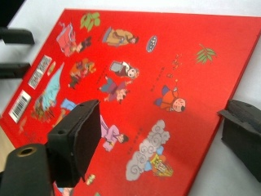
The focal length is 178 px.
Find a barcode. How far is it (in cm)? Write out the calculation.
Position in the image: (19, 105)
Edges: (12, 119), (27, 94)
Size in the image = √((27 - 12)² + (119 - 94)²) = 29 px
Real size ≈ 3.5 cm
Depth = focal length · real size / size in the image = 178 · 3.5 / 29 = 21.5 cm
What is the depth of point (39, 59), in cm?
23.0
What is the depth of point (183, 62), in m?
0.109
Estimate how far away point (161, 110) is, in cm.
10.4
